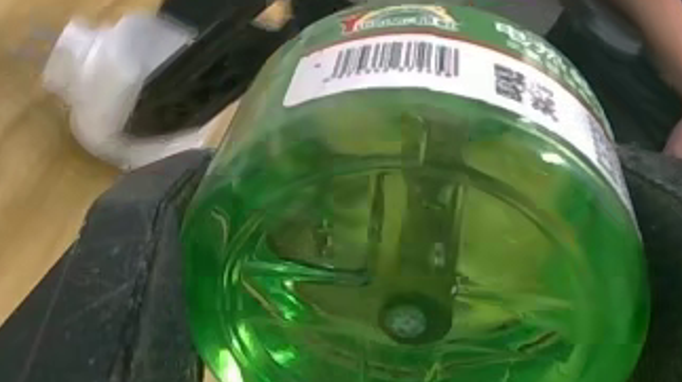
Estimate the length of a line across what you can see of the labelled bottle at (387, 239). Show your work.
Actual size ≈ 4.3 cm
Edge pixels: (185, 251), (638, 226)
Size in pixels = √((638 - 185)² + (251 - 226)²) = 454 px
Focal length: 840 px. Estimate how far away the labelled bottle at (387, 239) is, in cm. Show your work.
Depth = focal length × actual size / size in pixels = 840 × 4.3 / 454 = 8.0 cm
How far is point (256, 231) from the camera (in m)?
0.081
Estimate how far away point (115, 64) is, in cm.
32.6
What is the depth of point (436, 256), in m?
0.080
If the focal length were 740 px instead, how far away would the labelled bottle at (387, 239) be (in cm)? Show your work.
Depth = focal length × actual size / size in pixels = 740 × 4.3 / 454 = 7.0 cm
